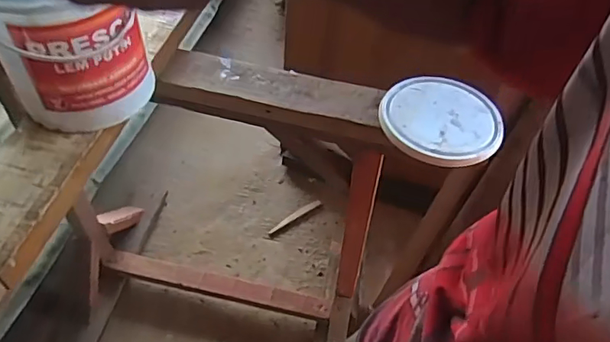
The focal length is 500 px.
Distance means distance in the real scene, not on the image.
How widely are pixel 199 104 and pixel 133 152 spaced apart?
3.178ft

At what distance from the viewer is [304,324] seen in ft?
4.601

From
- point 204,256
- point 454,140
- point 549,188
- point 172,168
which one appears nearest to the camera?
point 549,188

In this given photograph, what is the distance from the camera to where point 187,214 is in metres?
1.611

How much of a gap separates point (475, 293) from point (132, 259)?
120.0 centimetres

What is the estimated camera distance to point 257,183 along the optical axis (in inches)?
67.13

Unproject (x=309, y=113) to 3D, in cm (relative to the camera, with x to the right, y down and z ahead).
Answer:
(0.7, -8.5, 73.2)

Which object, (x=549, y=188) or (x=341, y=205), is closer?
(x=549, y=188)

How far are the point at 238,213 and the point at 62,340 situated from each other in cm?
61.1

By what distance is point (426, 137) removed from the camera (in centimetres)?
68.5

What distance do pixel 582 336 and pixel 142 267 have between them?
131.9 cm

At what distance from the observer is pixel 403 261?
1.534 meters

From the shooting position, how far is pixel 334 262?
1.434 meters

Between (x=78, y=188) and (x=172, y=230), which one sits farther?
(x=172, y=230)

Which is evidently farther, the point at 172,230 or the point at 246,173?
the point at 246,173

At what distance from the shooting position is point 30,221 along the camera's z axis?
553 mm

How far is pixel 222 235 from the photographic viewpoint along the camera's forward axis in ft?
5.161

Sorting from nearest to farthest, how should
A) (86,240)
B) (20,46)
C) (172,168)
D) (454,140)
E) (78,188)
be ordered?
(20,46), (78,188), (454,140), (86,240), (172,168)

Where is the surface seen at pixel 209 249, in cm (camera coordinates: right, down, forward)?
(-29.4, 24.2, 153.8)

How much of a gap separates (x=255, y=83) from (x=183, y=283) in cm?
82.5

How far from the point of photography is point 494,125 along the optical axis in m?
0.710

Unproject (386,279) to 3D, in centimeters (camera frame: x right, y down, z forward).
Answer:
(24.8, 33.2, 151.5)

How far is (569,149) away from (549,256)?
2.37 inches
